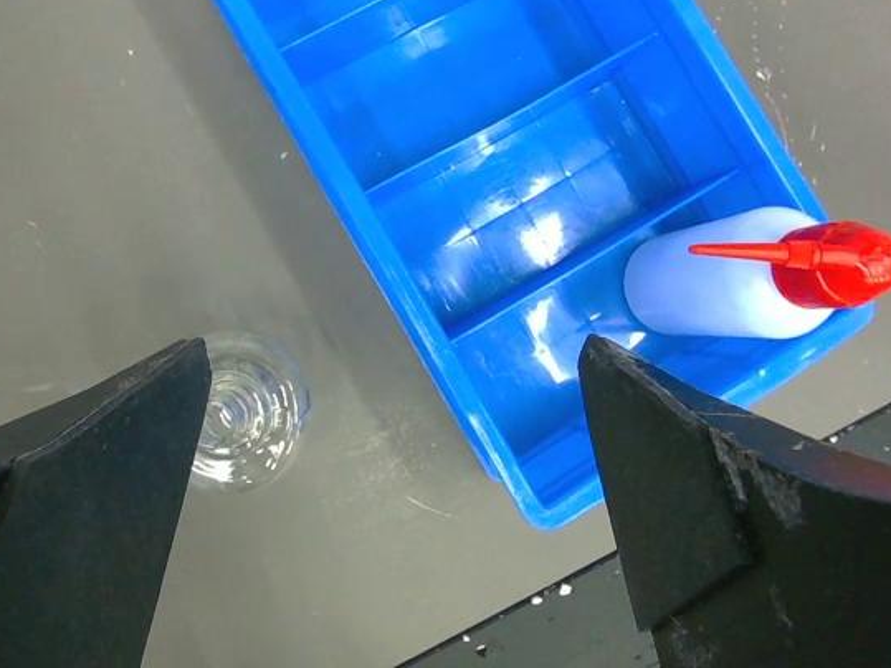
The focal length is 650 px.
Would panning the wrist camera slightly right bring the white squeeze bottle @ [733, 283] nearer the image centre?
yes
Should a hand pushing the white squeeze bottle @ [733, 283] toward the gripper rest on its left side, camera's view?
no
